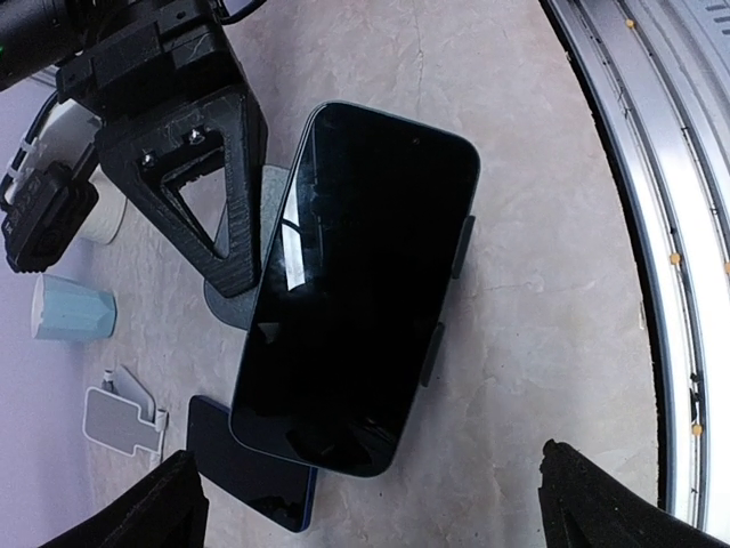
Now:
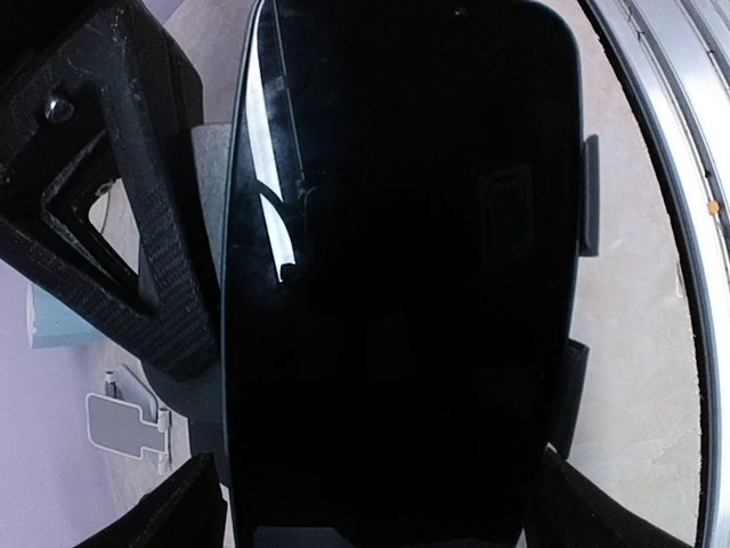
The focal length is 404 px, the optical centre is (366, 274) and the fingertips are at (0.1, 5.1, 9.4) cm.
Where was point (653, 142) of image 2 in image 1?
[629, 202]
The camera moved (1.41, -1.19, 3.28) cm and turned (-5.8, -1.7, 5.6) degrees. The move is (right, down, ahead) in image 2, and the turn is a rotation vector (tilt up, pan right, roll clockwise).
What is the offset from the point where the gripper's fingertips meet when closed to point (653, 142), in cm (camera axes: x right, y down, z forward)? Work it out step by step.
Same point in image 1: (629, 202)
Lens distortion: too large to triangulate
Estimated depth ≈ 13.5 cm
Right of the camera ≈ 12.2 cm
Down from the camera ≈ -5.6 cm
Offset = (right, down, depth) − fingertips = (12.2, -5.6, 13.5) − (0.1, 5.1, 9.4) = (12.1, -10.7, 4.1) cm
Would the fingertips close on that exact spot? no
